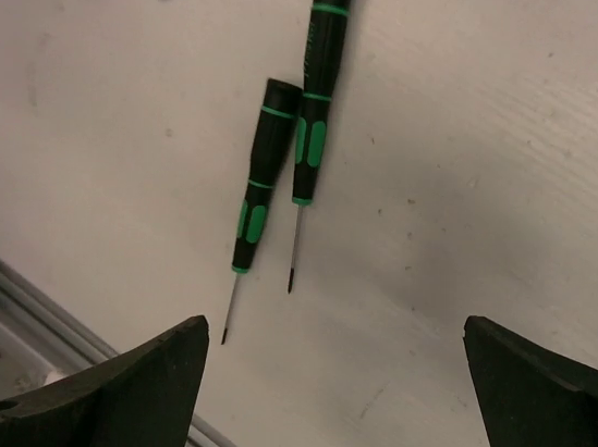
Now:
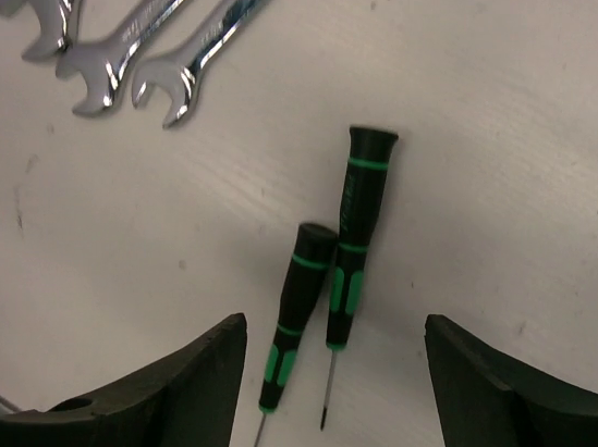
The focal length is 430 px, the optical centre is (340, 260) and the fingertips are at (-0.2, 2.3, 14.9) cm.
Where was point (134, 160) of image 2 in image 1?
[130, 32]
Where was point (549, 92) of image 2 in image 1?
out of view
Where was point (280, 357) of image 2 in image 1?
[249, 211]
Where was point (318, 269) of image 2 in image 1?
[284, 117]
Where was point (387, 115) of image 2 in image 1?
out of view
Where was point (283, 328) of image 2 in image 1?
[253, 182]
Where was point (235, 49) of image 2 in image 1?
out of view
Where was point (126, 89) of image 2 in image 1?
out of view
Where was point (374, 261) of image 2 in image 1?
[338, 116]
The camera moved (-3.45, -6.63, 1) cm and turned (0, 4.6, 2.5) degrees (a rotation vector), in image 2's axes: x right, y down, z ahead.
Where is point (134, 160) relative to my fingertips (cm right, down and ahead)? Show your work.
Match in image 1: (130, 32)
Lens distortion: small
Corrected for the turn = (130, 32) rotated by (0, -4.6, -2.5) degrees = (75, 32)
Disparity in y = 32 − 160 = -128 px
Pixels from centre = 32 − 260 = -228 px
Depth = (focal length × move down − pixels from centre × move ahead) ÷ disparity = (430 × (-6.63) − (-228) × 1) ÷ (-128) = (-2850.9 − (-228)) ÷ (-128) = -2622.9 ÷ (-128) = 20.5 cm
Right of the camera = (x − centre x) × depth ÷ focal length = (134 − 340) × 20.5 ÷ 430 = -9.8 cm
Down from the camera = (y − centre y) × depth ÷ focal length = (160 − 260) × 20.5 ÷ 430 = -4.8 cm
Offset = (right, down, depth) − fingertips = (-9.8, -4.8, 20.5) − (-0.2, 2.3, 14.9) = (-9.6, -7.1, 5.6) cm
If I closed now, would that point be between the fingertips? no
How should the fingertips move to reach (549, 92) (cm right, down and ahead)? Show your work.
Match in image 1: out of view, so can't triangulate
Depth ≈ 15.8 cm
Right of the camera ≈ 7.8 cm
Down from the camera ≈ -6.3 cm
Offset = (right, down, depth) − fingertips = (7.8, -6.3, 15.8) − (-0.2, 2.3, 14.9) = (8.0, -8.6, 0.9) cm
If I closed now, would that point be between the fingertips? no
